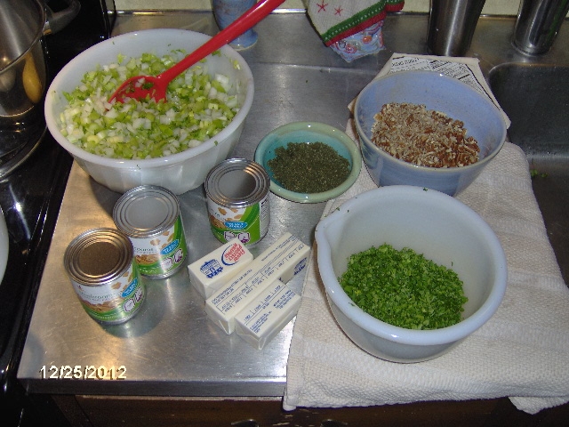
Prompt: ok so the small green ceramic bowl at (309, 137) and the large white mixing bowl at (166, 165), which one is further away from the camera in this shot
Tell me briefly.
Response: Probably the small green ceramic bowl.

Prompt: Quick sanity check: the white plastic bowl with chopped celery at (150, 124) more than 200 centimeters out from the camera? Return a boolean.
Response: false

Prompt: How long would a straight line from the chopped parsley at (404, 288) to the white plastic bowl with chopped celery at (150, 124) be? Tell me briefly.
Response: Roughly 35.1 centimeters in a straight line.

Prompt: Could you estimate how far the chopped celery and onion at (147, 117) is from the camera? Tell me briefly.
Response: Depth: 95.0 centimeters.

